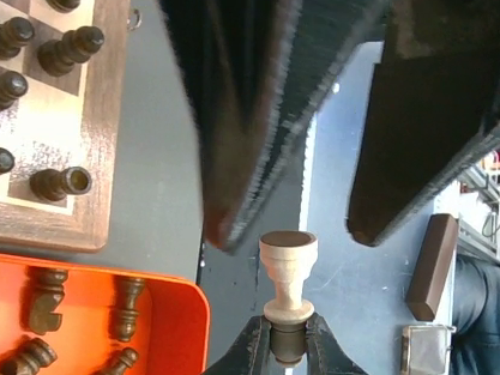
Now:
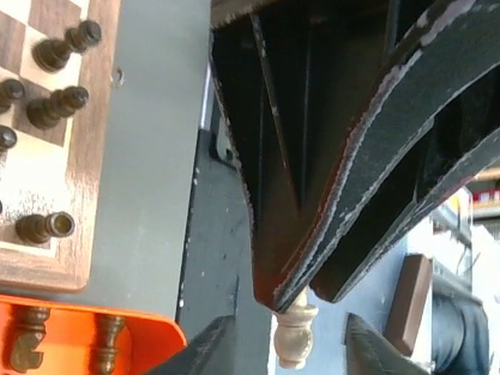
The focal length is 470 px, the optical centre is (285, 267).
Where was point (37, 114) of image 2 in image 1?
[49, 59]
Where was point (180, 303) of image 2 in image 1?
[201, 264]
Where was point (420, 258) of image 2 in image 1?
[447, 217]
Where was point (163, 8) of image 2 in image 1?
out of view
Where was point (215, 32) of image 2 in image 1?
moved
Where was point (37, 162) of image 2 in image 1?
[51, 112]
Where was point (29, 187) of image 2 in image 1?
[43, 139]
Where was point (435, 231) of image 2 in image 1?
[462, 191]
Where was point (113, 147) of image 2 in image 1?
[131, 97]
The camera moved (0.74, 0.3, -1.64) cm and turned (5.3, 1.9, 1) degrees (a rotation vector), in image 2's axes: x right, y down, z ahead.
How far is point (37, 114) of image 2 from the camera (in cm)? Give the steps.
In image 1: (49, 59)
Lens distortion: small
Without the rotation = (49, 59) rotated by (-5.3, -1.9, -1) degrees = (35, 110)
Disparity in y = 110 - 114 = -4 px, too small to triangulate
Depth ~ 25.3 cm
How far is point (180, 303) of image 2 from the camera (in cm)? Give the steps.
In image 1: (201, 264)
Lens distortion: small
Without the rotation = (201, 264) rotated by (-5.3, -1.9, -1) degrees = (185, 309)
Disparity in y = 309 - 303 = 6 px, too small to triangulate
Depth ~ 37.1 cm
